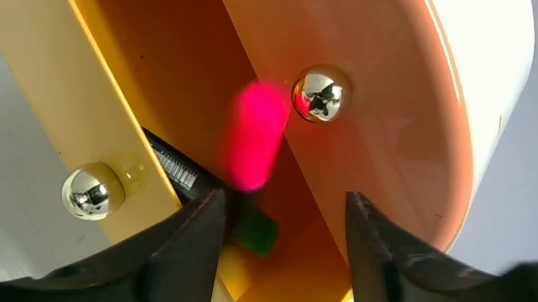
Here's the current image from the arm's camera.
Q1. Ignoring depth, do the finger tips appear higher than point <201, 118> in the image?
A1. Nope.

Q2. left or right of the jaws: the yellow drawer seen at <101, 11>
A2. Left.

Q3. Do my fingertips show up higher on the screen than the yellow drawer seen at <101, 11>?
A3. Nope.

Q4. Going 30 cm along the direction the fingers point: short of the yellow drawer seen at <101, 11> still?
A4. Nope.

